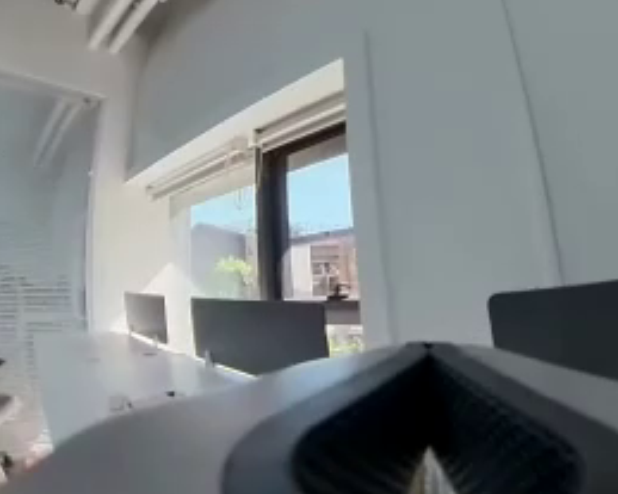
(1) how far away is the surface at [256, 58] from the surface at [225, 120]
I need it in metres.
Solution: Approx. 0.32 metres
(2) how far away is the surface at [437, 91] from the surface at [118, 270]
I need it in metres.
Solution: Approx. 2.57 metres
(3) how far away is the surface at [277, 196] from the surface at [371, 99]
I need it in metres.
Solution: Approx. 0.88 metres
